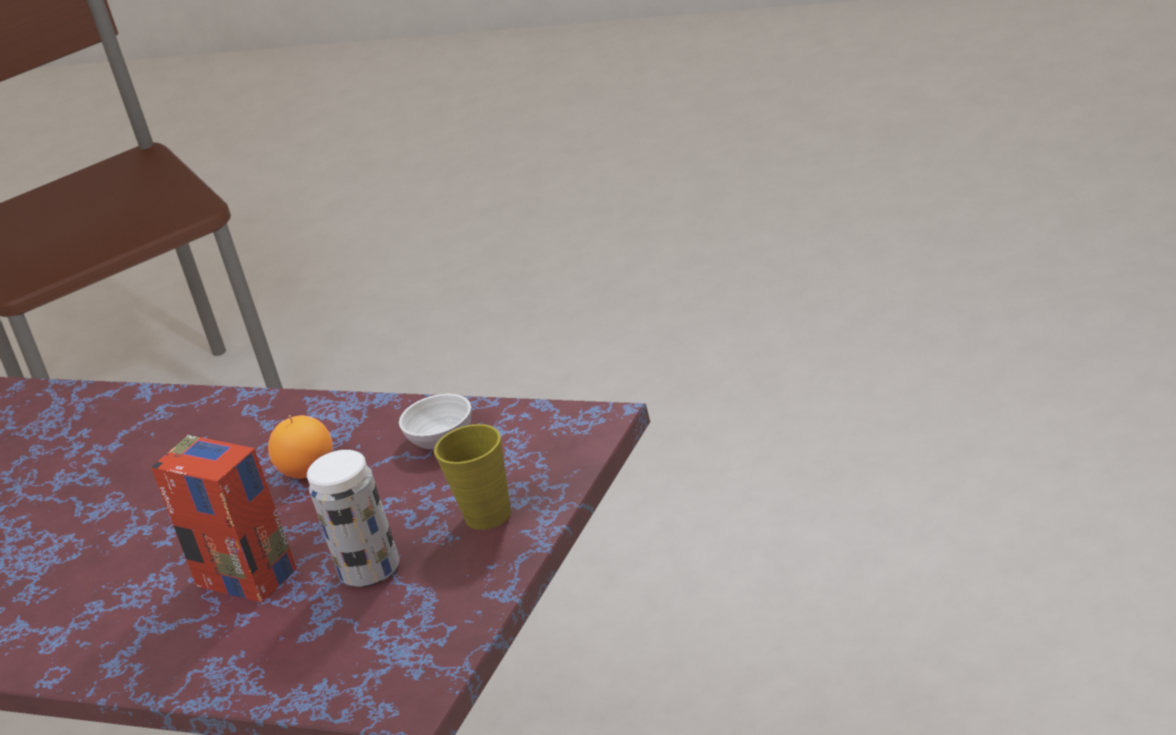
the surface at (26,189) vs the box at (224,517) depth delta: 2.97 m.
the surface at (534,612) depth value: 3.67 m.
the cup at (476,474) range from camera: 2.55 m.
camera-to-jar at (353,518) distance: 2.50 m.
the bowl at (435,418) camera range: 2.80 m.
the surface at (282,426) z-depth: 2.75 m.
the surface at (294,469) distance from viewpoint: 2.74 m.
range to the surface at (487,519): 2.59 m.
